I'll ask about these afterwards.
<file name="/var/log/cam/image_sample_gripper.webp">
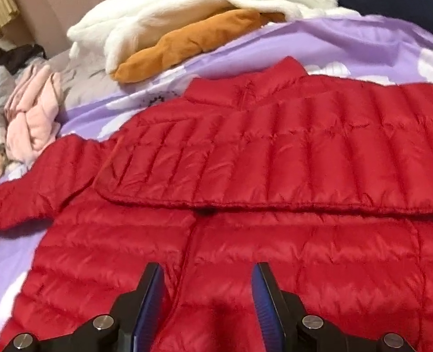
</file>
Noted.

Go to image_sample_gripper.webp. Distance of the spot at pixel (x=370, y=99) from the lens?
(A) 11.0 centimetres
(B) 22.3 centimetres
B
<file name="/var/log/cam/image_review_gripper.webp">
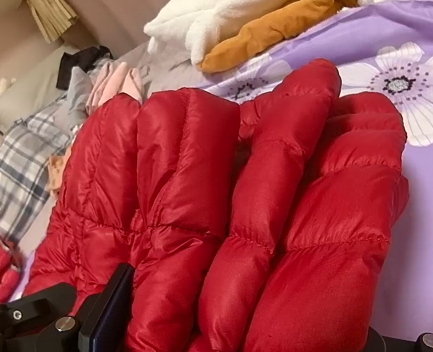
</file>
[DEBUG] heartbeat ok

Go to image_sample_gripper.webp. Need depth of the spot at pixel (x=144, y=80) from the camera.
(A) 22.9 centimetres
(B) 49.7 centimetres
B
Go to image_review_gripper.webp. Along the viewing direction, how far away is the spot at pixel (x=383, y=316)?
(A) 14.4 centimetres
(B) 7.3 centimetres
A
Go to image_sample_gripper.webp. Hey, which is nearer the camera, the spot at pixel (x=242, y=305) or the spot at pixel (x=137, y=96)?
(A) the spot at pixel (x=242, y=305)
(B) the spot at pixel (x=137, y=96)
A
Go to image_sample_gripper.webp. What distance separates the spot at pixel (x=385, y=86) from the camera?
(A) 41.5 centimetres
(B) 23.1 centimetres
B
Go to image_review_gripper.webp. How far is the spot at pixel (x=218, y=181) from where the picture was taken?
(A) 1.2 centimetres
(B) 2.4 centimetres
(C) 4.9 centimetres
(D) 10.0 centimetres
D
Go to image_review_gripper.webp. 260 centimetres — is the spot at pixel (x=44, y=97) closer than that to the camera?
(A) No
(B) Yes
B
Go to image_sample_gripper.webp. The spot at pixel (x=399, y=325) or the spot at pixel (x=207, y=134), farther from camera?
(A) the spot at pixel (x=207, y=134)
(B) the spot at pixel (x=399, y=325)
A
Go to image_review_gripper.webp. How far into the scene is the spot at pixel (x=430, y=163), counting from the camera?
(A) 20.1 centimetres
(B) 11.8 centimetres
A
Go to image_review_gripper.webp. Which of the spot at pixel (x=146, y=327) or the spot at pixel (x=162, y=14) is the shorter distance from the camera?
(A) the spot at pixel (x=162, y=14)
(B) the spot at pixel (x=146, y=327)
B
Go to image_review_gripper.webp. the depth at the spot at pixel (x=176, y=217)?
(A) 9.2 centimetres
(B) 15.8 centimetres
A
